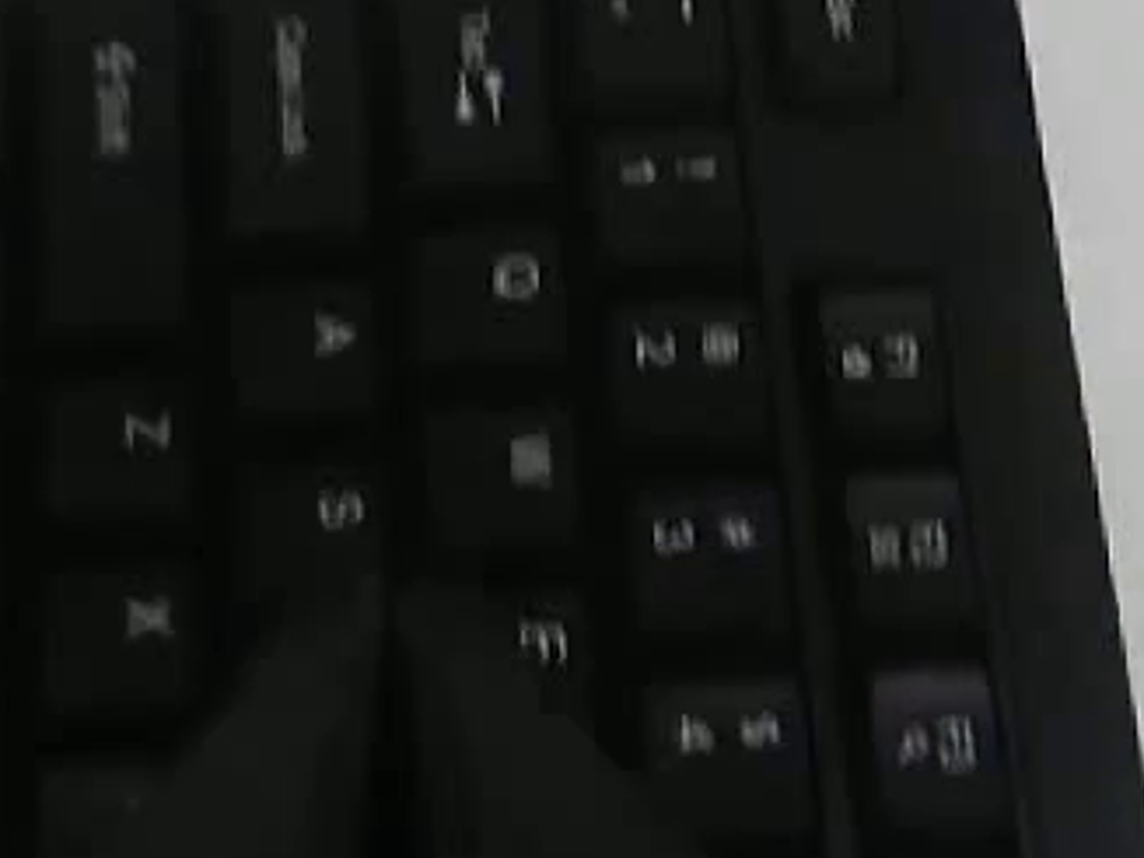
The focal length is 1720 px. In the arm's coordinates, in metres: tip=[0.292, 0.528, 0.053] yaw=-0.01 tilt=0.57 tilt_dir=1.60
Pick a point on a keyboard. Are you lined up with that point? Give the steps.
Keyboard: pixel (599, 271)
Where the gripper would land: (384, 756)
Gap right in the picture ≈ 0.021 m
Gap up in the picture ≈ 0.047 m
Picture right, in the arm's axes = (cos(yaw), sin(yaw)) = (cos(-0.01), sin(-0.01)) = (1.000, -0.010)
Picture up, in the arm's axes = (-sin(yaw), cos(yaw)) = (0.010, 1.000)
Move = gap right × picture right + gap up × picture up = 0.021 × (1.000, -0.010) + 0.047 × (0.010, 1.000) = (0.021, 0.047) m
Target = tip + move = (0.292, 0.528) + (0.021, 0.047) = (0.313, 0.575) m
Length of the move = √(0.021² + 0.047²) = 0.051 m
Lined up (within 0.02 m)? 0.051 ≥ 0.02, so no
